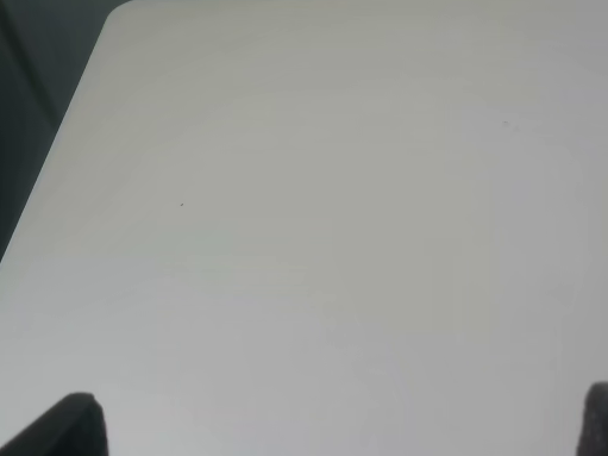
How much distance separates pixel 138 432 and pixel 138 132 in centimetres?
25.0

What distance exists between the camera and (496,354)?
1.308 feet

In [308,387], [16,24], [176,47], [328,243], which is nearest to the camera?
[308,387]

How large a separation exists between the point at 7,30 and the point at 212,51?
18.27 inches

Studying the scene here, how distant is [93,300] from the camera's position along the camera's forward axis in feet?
1.482

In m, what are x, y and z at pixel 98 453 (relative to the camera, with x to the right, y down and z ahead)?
(-0.032, 0.035, 0.114)

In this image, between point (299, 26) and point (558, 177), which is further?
point (299, 26)

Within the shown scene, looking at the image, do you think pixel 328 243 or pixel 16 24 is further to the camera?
pixel 16 24

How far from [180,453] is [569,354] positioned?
21.5cm

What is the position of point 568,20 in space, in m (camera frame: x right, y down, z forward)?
(0.217, -0.170, 0.599)

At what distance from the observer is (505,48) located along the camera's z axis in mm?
582

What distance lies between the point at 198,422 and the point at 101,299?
11.1 cm

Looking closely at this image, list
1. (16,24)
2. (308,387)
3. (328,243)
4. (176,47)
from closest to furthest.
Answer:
(308,387) → (328,243) → (176,47) → (16,24)

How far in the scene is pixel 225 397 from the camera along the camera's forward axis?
0.397m

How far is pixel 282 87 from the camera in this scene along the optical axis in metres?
0.576

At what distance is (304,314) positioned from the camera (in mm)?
427

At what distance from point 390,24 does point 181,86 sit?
0.185m

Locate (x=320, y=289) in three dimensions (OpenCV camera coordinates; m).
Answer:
(0.010, 0.038, 0.438)

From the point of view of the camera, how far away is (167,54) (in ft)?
2.045

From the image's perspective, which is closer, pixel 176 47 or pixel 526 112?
pixel 526 112

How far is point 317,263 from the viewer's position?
1.484 ft

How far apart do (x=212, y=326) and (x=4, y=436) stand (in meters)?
0.126

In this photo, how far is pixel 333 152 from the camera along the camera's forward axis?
0.518 meters
